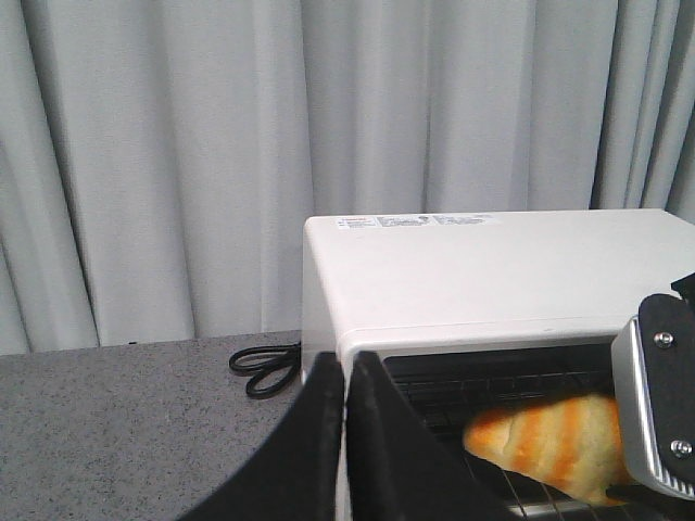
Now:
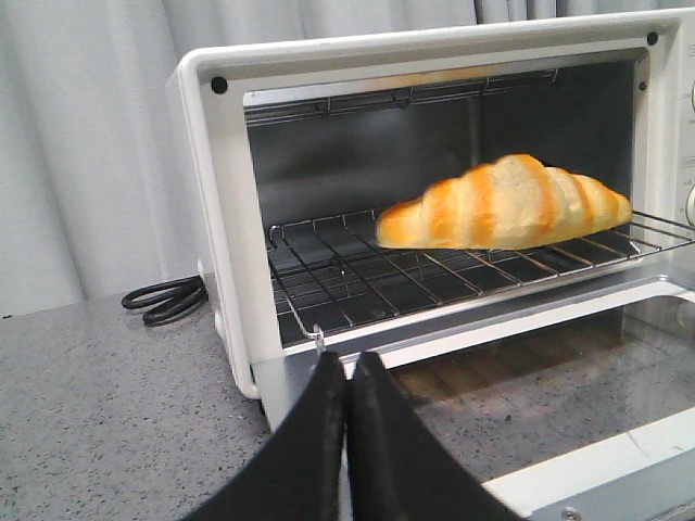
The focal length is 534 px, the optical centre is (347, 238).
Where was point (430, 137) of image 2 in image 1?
hidden
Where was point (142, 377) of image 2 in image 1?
hidden
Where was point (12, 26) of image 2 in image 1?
[174, 108]
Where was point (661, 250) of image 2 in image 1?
out of view
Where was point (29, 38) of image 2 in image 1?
[187, 120]
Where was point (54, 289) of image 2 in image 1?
[173, 325]
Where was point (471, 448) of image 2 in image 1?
out of view
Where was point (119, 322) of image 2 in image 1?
[225, 381]
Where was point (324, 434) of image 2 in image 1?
on the gripper
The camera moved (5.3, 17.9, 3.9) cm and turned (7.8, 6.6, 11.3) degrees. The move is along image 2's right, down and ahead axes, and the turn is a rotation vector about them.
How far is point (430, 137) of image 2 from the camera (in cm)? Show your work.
Same point in image 1: hidden, so can't triangulate
Depth: about 57.0 cm
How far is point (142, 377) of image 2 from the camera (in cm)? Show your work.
Same point in image 1: hidden, so can't triangulate
Depth: about 38.5 cm
